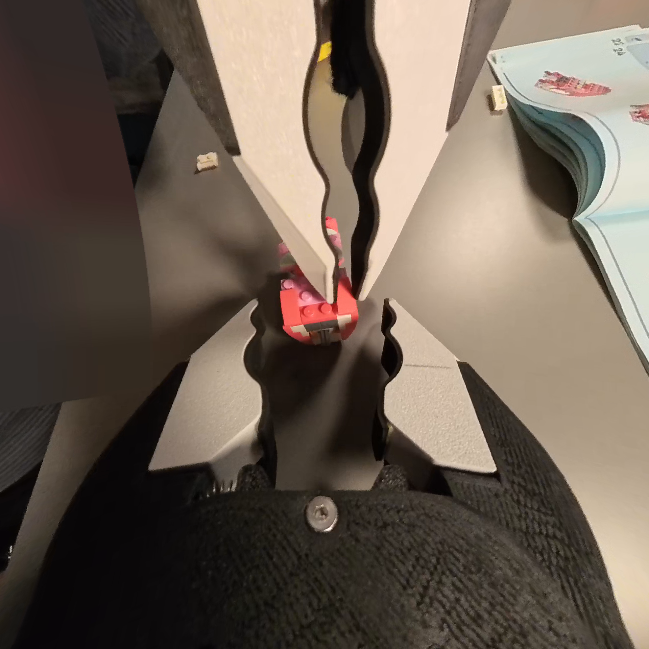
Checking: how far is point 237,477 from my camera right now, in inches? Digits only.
2.7
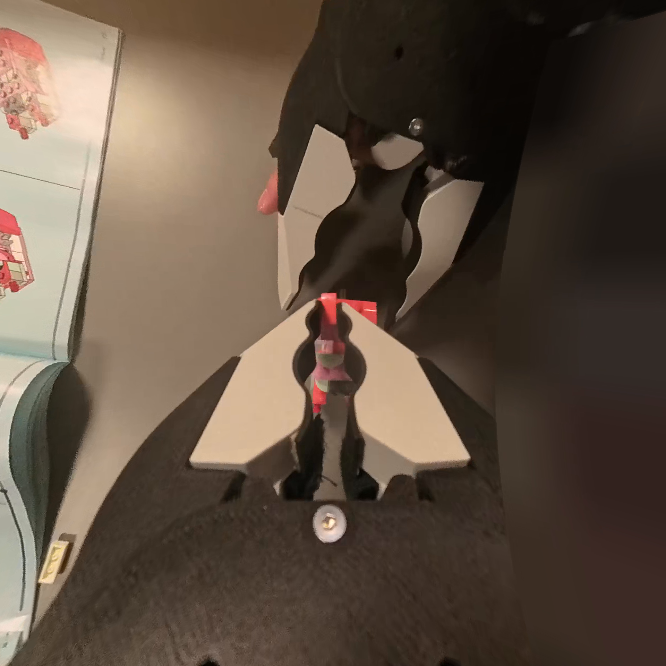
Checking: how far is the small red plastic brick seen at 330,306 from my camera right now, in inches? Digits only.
5.9
